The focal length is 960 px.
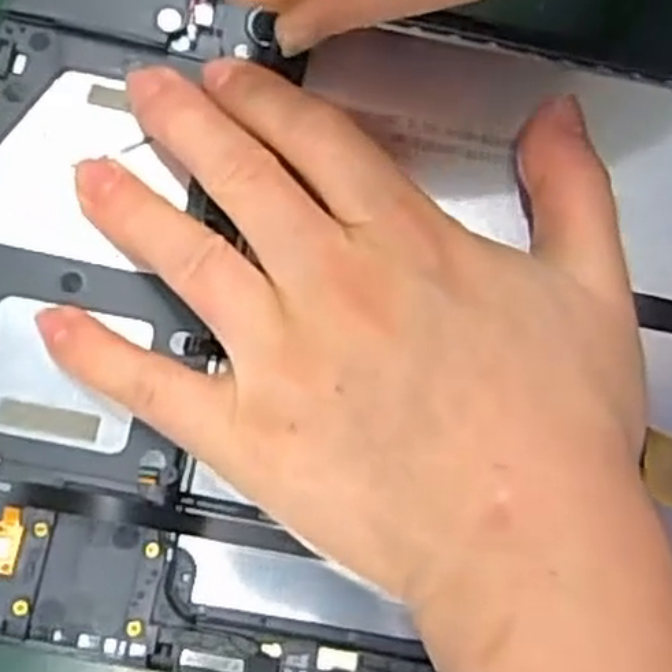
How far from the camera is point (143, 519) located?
184mm

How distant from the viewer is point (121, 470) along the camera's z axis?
0.619 ft

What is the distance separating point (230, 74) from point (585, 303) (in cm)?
8.7

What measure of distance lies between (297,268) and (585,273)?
57 mm

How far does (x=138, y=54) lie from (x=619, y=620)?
151mm

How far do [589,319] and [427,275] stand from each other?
0.03 metres

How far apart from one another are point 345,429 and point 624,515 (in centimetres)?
5.1

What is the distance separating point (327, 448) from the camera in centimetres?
17.4

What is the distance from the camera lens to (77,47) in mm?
210

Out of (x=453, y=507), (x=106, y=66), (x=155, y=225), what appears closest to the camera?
(x=453, y=507)

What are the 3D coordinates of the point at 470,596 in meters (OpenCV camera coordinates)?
(0.023, 0.044, 0.162)

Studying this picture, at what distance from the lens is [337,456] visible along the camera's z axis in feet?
0.57

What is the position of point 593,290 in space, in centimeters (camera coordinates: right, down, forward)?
(5.0, -0.9, 18.6)

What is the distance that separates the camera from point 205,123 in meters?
0.19

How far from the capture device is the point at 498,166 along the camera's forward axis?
21.1cm

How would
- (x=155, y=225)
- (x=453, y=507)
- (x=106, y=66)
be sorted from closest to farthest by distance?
(x=453, y=507) → (x=155, y=225) → (x=106, y=66)

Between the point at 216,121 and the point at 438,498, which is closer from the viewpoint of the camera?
the point at 438,498

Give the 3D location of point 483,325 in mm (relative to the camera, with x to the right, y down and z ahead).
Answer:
(28, -2, 178)

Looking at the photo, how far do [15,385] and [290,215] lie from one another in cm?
6.4

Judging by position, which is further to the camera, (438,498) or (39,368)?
(39,368)

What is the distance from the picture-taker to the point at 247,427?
178 millimetres

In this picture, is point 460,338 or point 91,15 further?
point 91,15

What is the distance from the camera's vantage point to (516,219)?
0.21m
